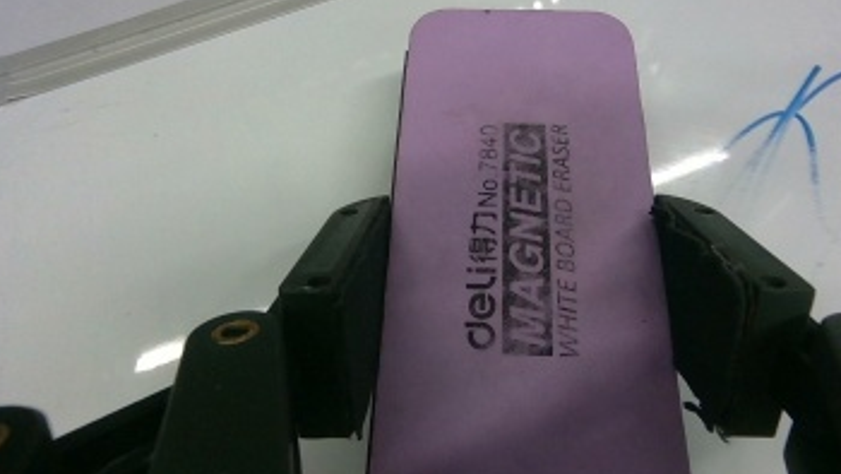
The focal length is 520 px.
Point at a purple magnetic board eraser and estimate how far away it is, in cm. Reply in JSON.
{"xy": [529, 417], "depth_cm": 7.7}
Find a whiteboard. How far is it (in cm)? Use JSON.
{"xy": [171, 169], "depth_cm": 14.0}
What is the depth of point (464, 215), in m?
0.09
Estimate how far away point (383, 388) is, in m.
0.08
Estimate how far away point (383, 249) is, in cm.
8.5
